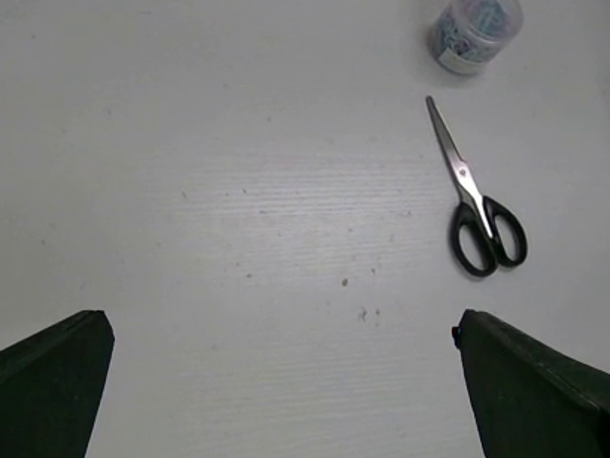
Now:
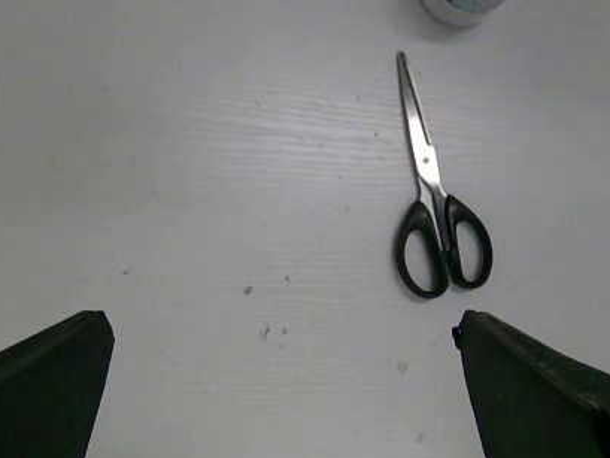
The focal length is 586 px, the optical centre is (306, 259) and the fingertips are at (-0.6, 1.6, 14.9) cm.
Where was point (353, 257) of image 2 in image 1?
[419, 249]
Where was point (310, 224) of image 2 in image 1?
[383, 227]
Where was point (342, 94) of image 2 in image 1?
[390, 130]
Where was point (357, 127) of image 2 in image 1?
[406, 153]
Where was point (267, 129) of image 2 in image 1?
[340, 159]
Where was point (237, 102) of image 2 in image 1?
[312, 140]
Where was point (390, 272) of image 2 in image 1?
[449, 258]
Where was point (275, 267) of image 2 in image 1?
[363, 263]
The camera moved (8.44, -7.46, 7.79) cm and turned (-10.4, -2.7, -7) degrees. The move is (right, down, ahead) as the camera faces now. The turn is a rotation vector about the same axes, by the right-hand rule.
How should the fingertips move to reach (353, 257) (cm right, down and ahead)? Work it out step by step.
In image 1: (419, 249)
Lens distortion: small
Without the rotation = (419, 249) rotated by (10.4, 2.7, 7) degrees = (457, 157)
Shift in x = 457 - 353 = 104 px
Pixels from centre = 457 - 306 = 151 px
Depth = (focal length * move right - pixels from centre * move ahead) / shift = (586 * 8.44 - 151 * 7.79) / 104 = (4945.84 - 1176.29) / 104 = 3769.55 / 104 = 36.2 cm
Right of the camera = (x - centre x) * depth / focal length = (353 - 306) * 36.2 / 586 = 2.9 cm
Down from the camera = (y - centre y) * depth / focal length = (257 - 259) * 36.2 / 586 = -0.1 cm
From the fingertips = (right, down, depth) - fingertips = (2.9, -0.1, 36.2) - (-0.6, 1.6, 14.9) = (3.5, -1.7, 21.3) cm
Between the fingers? no
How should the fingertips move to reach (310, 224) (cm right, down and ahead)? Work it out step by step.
In image 1: (383, 227)
Lens distortion: small
Without the rotation = (383, 227) rotated by (10.4, 2.7, 7) degrees = (424, 129)
Shift in x = 424 - 310 = 114 px
Pixels from centre = 424 - 306 = 118 px
Depth = (focal length * move right - pixels from centre * move ahead) / shift = (586 * 8.44 - 118 * 7.79) / 114 = (4945.84 - 919.22) / 114 = 4026.62 / 114 = 35.3 cm
Right of the camera = (x - centre x) * depth / focal length = (310 - 306) * 35.3 / 586 = 0.2 cm
Down from the camera = (y - centre y) * depth / focal length = (224 - 259) * 35.3 / 586 = -2.1 cm
From the fingertips = (right, down, depth) - fingertips = (0.2, -2.1, 35.3) - (-0.6, 1.6, 14.9) = (0.8, -3.7, 20.4) cm
Between the fingers? no
